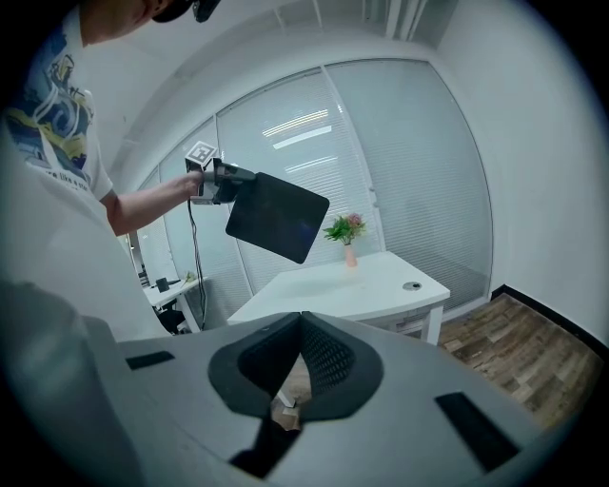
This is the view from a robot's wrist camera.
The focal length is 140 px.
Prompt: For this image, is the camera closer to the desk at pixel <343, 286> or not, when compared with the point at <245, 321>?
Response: Nope.

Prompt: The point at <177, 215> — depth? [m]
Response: 1.312 m.

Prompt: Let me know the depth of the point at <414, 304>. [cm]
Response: 34.9 cm.

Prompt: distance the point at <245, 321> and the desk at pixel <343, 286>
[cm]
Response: 42.8 cm.

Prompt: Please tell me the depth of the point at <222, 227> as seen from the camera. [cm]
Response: 118.4 cm.

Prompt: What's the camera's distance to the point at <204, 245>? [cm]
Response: 126.4 cm.

